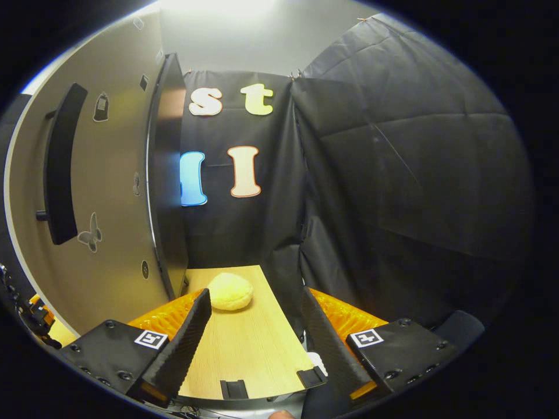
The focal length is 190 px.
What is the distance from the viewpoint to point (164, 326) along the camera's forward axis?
7.0cm

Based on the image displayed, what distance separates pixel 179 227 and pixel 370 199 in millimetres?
655

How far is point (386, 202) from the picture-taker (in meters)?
0.51

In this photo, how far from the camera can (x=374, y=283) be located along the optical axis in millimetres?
560

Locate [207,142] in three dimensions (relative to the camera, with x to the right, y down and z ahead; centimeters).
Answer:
(-34.8, -38.3, 81.1)

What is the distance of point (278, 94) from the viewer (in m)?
0.92

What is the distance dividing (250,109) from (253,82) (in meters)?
0.26

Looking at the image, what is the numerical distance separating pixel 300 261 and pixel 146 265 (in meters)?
0.78

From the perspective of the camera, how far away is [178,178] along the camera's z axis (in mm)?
578

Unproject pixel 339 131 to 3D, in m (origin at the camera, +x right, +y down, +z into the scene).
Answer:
(0.243, -0.340, 0.638)

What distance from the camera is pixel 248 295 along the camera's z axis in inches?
20.49

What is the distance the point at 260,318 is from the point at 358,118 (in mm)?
799

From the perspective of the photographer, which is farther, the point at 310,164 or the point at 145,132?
the point at 310,164

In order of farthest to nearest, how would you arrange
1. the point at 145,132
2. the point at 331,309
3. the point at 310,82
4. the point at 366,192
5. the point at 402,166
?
the point at 310,82
the point at 366,192
the point at 402,166
the point at 145,132
the point at 331,309

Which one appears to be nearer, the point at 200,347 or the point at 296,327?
the point at 200,347

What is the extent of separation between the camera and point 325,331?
0.268 feet

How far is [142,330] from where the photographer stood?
5.4 cm

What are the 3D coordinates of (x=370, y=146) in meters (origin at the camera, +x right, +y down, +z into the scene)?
(0.302, -0.230, 0.520)

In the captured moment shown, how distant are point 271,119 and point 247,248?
82.5 cm

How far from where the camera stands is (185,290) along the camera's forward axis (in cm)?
57.5

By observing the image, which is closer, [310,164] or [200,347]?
[200,347]

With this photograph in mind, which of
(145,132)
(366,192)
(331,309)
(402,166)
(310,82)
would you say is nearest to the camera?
(331,309)

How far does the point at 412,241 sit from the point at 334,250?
1.363 ft
